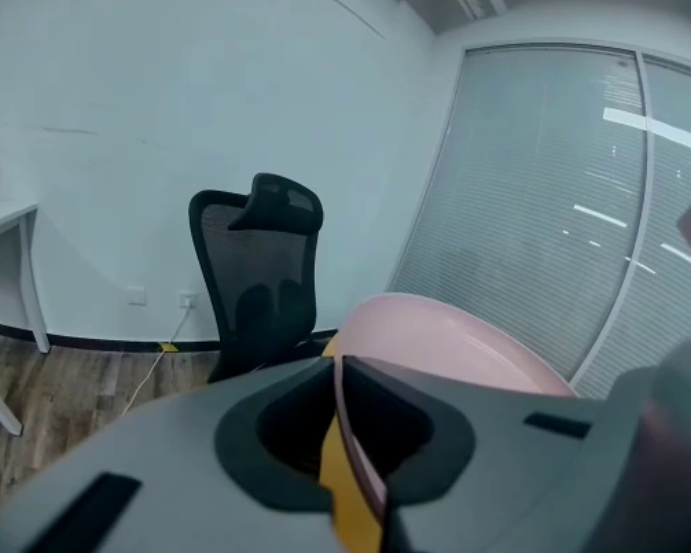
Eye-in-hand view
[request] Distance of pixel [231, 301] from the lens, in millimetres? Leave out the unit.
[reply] 492
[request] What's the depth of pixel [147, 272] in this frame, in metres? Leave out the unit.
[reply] 0.709
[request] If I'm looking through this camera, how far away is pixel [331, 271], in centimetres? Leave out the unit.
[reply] 129.1
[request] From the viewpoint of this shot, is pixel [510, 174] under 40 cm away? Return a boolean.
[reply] false
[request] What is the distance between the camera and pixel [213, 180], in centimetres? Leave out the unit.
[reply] 71.8
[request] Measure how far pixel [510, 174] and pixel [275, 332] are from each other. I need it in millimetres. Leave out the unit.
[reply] 1209
